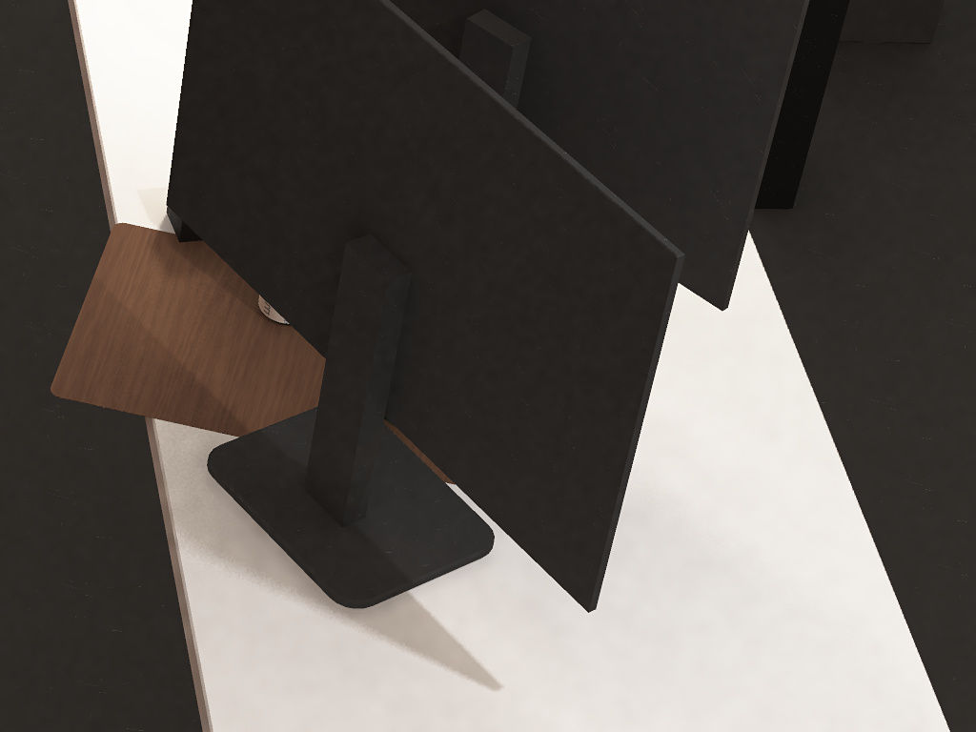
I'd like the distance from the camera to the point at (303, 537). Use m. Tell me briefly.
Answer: The depth is 2.91 metres.
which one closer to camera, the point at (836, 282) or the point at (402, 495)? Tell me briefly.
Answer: The point at (402, 495) is closest.
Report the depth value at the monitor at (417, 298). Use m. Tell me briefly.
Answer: 2.78 metres or so.
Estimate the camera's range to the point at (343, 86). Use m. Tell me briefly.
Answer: Its depth is about 2.77 metres.
